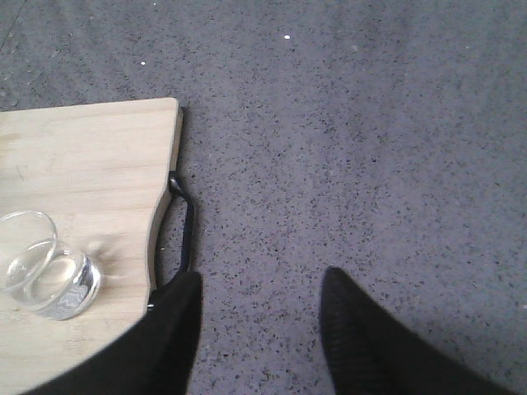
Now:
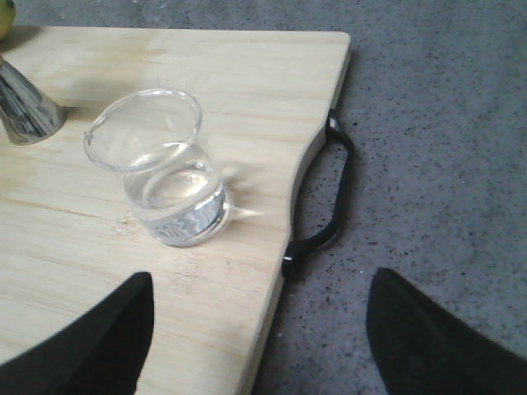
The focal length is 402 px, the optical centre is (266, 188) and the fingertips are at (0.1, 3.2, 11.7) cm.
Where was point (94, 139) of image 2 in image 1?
out of view
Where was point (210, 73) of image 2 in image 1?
[64, 153]
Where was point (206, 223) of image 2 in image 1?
[83, 295]
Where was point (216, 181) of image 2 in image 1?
[82, 263]
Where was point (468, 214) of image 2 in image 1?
[274, 236]
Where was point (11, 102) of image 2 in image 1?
out of view
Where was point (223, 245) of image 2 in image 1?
[100, 309]
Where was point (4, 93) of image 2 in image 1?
out of view
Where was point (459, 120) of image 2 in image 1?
[265, 161]
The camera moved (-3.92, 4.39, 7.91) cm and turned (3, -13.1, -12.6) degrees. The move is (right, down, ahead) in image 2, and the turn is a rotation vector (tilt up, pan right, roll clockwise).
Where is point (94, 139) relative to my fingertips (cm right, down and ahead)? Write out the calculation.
Same point in image 1: out of view, so can't triangulate
Depth by eye ≈ 17.0 cm
Right of the camera = (x - centre x) · depth / focal length = (94 - 266) · 17.0 / 402 = -7.3 cm
Down from the camera = (y - centre y) · depth / focal length = (139 - 188) · 17.0 / 402 = -2.1 cm
From the fingertips = (right, down, depth) - fingertips = (-7.3, -2.1, 17.0) - (0.1, 3.2, 11.7) = (-7.4, -5.3, 5.3) cm
Between the fingers? no
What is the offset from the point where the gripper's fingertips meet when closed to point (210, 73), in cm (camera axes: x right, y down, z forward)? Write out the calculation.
Same point in image 1: (64, 153)
Lens distortion: small
Without the rotation = (64, 153) rotated by (-3, 13.1, 12.6) degrees = (178, 146)
Disparity in y = 146 - 73 = 73 px
Pixels from centre = 146 - 188 = -42 px
Depth = (focal length · move down - pixels from centre · move ahead) / disparity = (402 · 4.39 - (-42) · 7.91) / 73 = (1764.78 - (-332.22)) / 73 = 2097 / 73 = 28.7 cm
Right of the camera = (x - centre x) · depth / focal length = (210 - 266) · 28.7 / 402 = -4.0 cm
Down from the camera = (y - centre y) · depth / focal length = (73 - 188) · 28.7 / 402 = -8.2 cm
From the fingertips = (right, down, depth) - fingertips = (-4.0, -8.2, 28.7) - (0.1, 3.2, 11.7) = (-4.1, -11.4, 17.0) cm
Between the fingers? no
